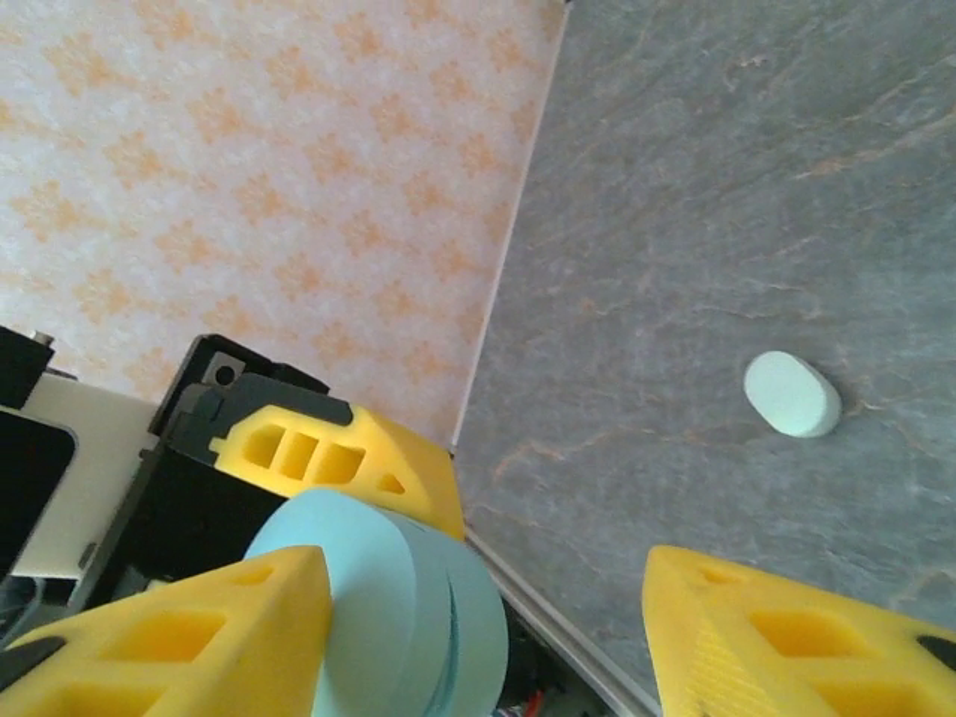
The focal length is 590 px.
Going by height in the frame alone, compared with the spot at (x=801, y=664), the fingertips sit higher.
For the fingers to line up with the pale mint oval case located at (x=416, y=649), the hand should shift 1 cm to the left.
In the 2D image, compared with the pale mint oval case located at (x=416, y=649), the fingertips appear higher.
